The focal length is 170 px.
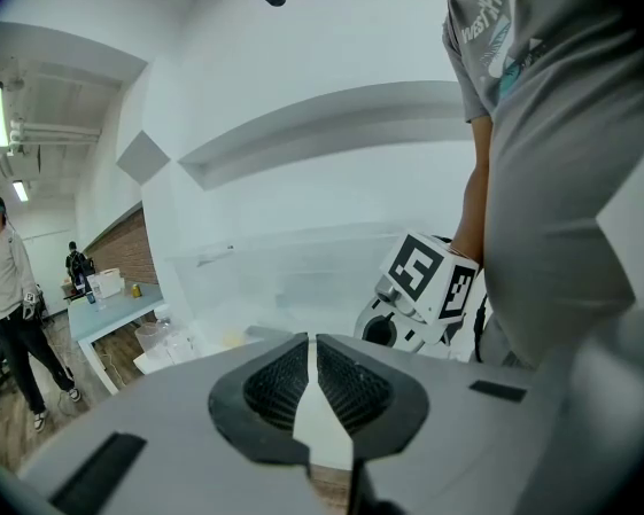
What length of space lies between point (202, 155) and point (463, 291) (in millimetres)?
1020

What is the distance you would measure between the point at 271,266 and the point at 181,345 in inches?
15.35

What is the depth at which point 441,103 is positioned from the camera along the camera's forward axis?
17.18 inches

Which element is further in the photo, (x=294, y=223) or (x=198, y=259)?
(x=294, y=223)

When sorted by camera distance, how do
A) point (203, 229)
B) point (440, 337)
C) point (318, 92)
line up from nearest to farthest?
1. point (440, 337)
2. point (318, 92)
3. point (203, 229)

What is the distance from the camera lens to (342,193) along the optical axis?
2.083 feet

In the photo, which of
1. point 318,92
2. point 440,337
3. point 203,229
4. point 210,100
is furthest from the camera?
point 203,229

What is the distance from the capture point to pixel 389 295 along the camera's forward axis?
7.37 inches

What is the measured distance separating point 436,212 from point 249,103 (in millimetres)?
795

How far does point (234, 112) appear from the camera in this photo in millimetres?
482

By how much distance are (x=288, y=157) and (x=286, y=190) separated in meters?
0.142

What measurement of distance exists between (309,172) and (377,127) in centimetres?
31.5

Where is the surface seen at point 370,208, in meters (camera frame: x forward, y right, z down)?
(0.625, 0.182, -0.184)

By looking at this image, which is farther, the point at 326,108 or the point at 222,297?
the point at 222,297

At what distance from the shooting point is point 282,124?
22.14 inches

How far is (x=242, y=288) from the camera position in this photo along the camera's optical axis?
2.240ft

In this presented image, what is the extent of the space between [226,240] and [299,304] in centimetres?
52.1

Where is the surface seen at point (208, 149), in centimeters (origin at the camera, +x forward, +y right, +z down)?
(61.3, -51.5, -48.7)

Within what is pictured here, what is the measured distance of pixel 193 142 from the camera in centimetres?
55.9

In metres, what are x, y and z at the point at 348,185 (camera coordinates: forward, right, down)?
(0.622, 0.102, -0.274)

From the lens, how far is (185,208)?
2.332 ft

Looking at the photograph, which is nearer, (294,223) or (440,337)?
(440,337)

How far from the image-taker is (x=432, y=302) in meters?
0.139
